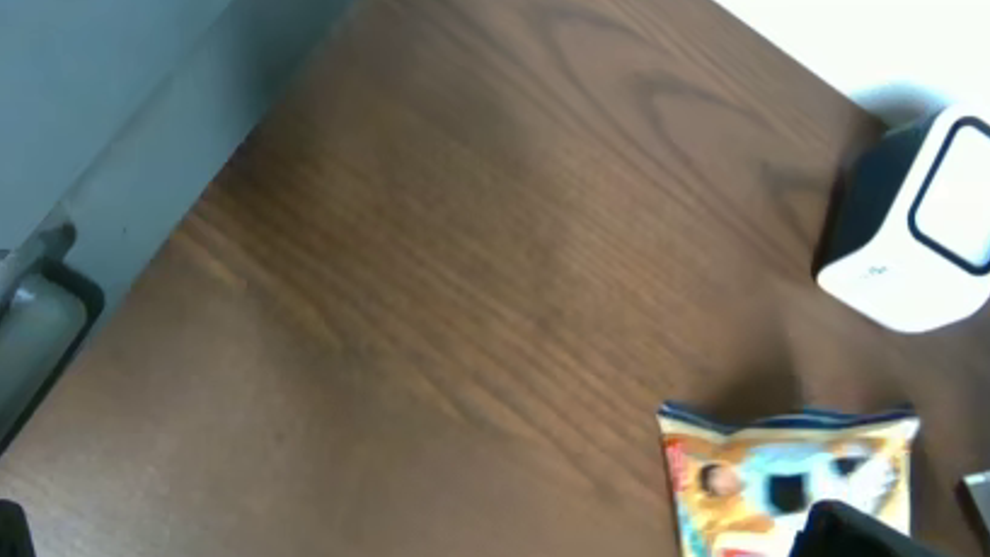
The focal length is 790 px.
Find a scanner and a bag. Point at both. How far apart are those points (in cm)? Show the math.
Scanner: pixel (937, 219), depth: about 46.9 cm
Bag: pixel (766, 524), depth: about 45.6 cm
Difference across the image: about 21.0 cm
Depth difference = 46.9 - 45.6 = 1.3 cm
Total distance = sqrt(difference across the image^2 + depth difference^2) = sqrt(21.0^2 + 1.3^2) = 21.0 cm
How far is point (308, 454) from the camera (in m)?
0.394
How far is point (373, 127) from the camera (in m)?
0.447
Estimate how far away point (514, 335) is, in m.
0.443
